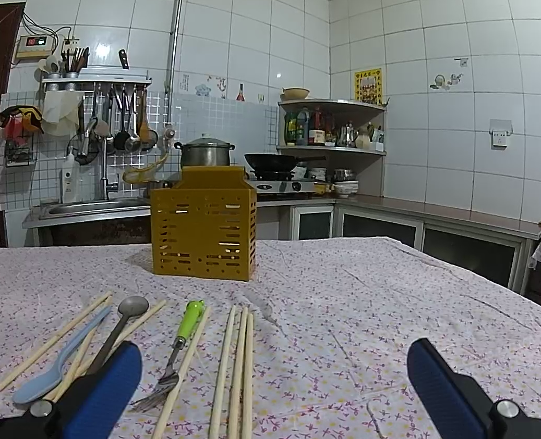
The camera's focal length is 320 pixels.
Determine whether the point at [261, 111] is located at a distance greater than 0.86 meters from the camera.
Yes.
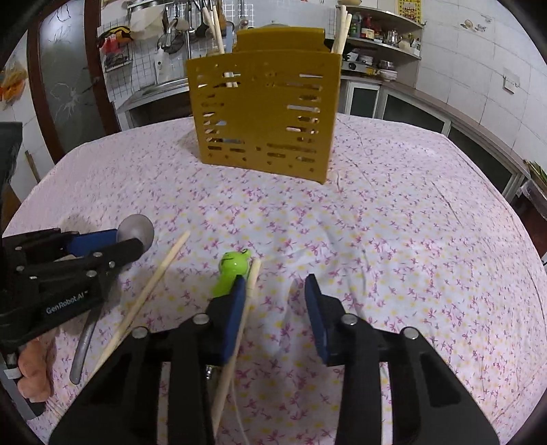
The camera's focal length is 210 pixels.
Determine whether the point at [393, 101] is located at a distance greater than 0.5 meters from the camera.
Yes.
